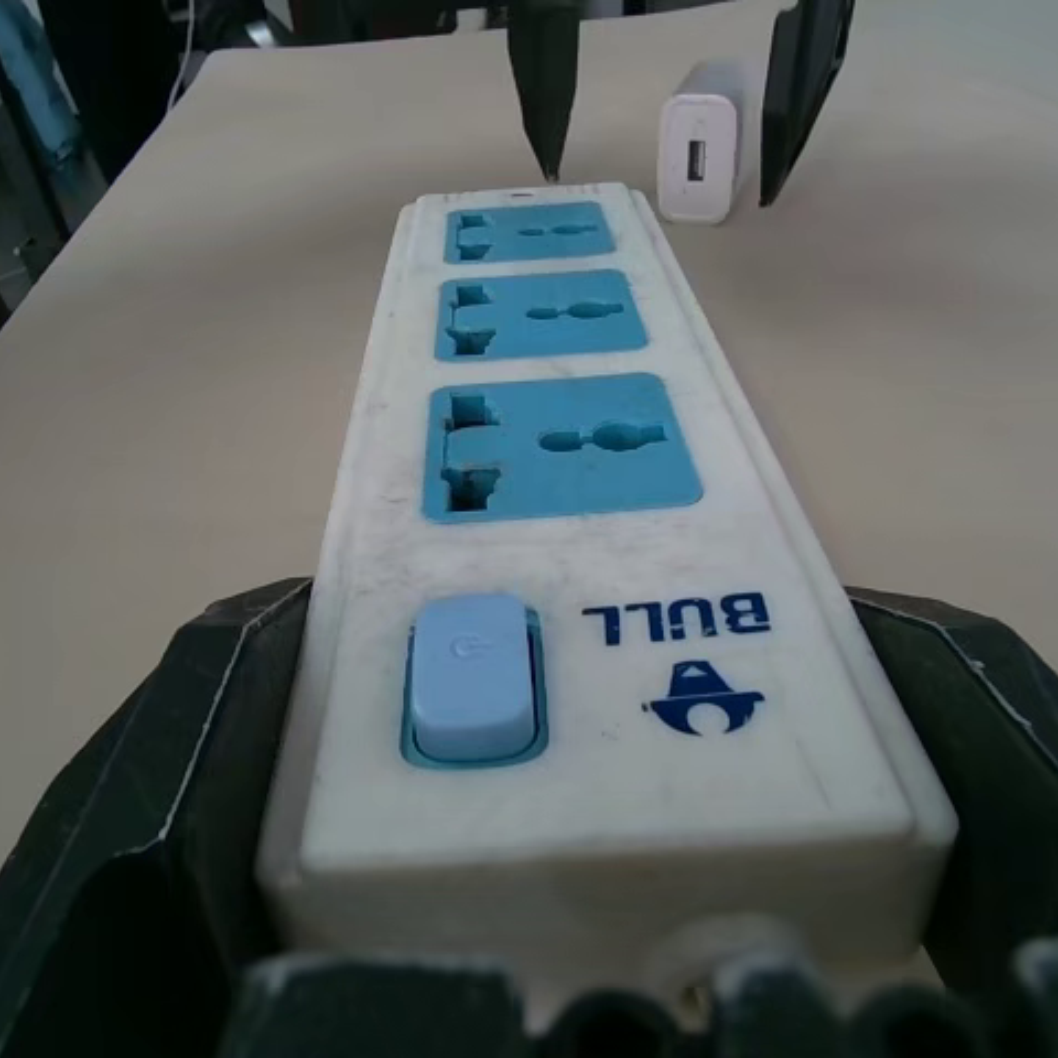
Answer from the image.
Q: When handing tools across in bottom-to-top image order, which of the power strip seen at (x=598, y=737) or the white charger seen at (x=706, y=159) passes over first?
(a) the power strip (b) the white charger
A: a
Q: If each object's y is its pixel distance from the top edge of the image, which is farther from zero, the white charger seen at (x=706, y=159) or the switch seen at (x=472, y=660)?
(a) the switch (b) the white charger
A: a
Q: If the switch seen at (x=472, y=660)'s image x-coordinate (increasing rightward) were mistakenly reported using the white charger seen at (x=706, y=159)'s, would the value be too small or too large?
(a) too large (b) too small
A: a
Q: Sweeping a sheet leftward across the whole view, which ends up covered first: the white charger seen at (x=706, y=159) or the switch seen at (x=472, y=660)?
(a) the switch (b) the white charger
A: b
